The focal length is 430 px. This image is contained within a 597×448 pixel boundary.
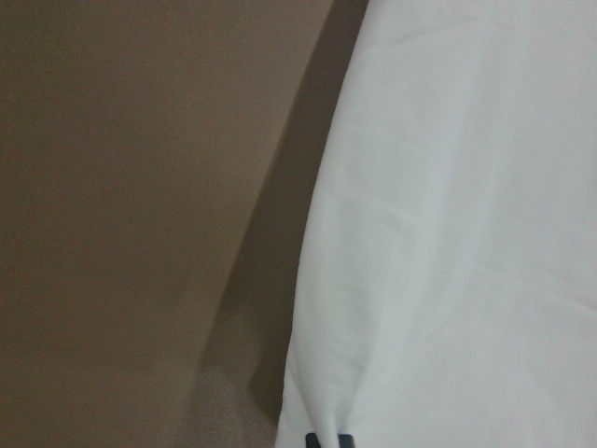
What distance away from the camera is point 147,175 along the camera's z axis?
16.0 cm

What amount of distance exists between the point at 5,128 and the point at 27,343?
7.5 cm

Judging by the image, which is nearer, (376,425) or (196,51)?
(196,51)

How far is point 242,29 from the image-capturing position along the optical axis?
16.6 centimetres

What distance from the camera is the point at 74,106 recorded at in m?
0.151

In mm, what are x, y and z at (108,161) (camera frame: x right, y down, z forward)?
(-68, -23, 156)

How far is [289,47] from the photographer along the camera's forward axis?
0.172 m

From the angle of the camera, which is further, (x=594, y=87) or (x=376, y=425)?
(x=594, y=87)

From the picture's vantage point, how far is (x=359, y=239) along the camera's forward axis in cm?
16.6

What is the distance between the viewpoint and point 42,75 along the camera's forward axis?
0.148 metres

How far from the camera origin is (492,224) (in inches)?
7.87

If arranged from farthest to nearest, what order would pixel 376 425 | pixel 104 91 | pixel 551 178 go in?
pixel 551 178 → pixel 376 425 → pixel 104 91

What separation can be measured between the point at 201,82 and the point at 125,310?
0.090m

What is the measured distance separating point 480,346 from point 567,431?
0.241 feet

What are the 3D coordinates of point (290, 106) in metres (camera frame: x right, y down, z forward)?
(-0.003, -0.048, 0.173)

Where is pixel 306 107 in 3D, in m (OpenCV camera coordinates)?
(0.003, -0.048, 0.175)

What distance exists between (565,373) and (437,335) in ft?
0.271

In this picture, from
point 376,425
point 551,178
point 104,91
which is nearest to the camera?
point 104,91

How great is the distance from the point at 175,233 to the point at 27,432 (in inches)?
3.44

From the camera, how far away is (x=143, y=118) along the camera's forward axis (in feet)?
0.518

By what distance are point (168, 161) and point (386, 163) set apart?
8.5 centimetres

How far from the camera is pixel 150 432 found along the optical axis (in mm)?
166
